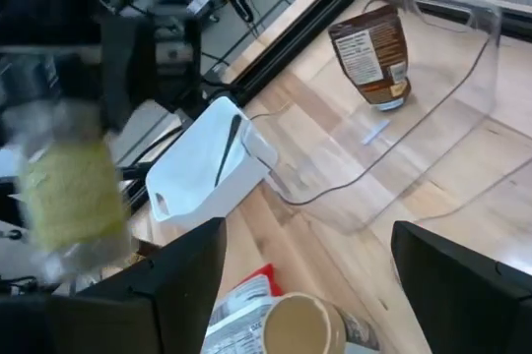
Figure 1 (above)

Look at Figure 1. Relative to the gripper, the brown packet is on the right.
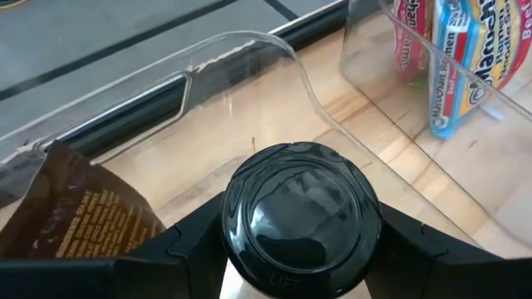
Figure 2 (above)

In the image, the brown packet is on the left.
